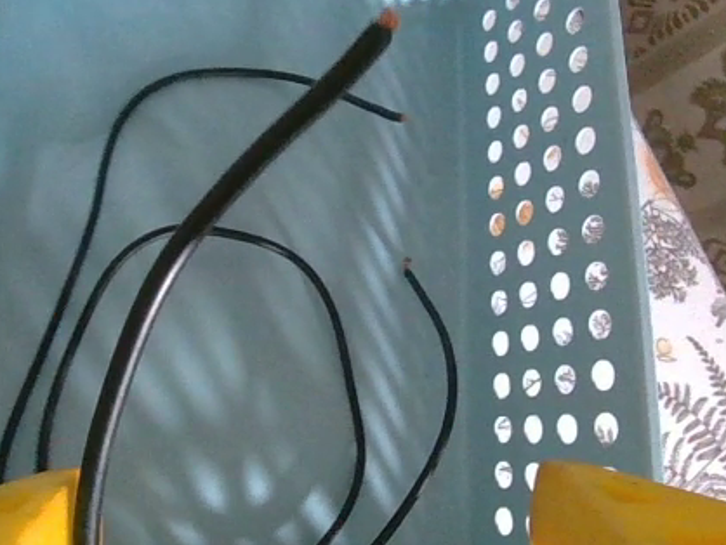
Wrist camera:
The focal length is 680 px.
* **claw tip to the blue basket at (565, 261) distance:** 15.1 cm.
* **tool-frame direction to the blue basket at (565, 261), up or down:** Down.
